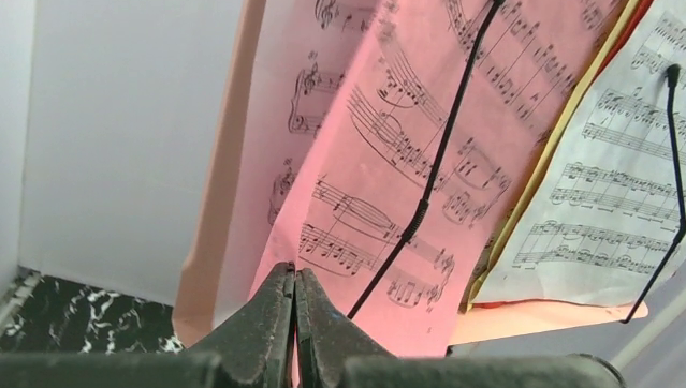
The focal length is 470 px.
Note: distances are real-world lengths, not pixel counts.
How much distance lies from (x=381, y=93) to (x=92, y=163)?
2.035 feet

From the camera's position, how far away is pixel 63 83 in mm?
610

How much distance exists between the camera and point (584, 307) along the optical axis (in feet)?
1.226

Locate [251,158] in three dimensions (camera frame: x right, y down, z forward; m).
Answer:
(-0.035, -0.014, 0.176)

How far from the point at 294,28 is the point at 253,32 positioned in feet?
0.048

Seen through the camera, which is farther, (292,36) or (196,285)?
(196,285)

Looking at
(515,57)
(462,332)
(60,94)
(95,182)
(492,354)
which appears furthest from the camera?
(492,354)

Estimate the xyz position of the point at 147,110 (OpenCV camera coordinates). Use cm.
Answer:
(-27.7, -11.8, 64.0)

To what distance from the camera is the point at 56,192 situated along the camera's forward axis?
0.682m

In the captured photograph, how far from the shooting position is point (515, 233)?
29.0 cm

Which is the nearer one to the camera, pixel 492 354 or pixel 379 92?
pixel 379 92

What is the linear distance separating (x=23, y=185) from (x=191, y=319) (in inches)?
24.48

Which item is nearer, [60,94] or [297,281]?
[297,281]

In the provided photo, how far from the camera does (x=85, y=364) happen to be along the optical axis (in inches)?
1.24

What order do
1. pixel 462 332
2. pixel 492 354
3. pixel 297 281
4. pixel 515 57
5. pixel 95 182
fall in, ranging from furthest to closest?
pixel 492 354, pixel 95 182, pixel 462 332, pixel 515 57, pixel 297 281

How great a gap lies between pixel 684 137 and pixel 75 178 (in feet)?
2.374

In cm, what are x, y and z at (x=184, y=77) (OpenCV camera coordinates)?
(-21.8, -15.9, 62.5)

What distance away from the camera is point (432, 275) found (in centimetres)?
25.7

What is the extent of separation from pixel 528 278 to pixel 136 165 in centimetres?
56.9

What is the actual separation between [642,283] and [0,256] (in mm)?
811

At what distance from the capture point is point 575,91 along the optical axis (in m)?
0.258

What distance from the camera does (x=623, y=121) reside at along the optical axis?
0.298 meters

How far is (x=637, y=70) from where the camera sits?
0.899 ft
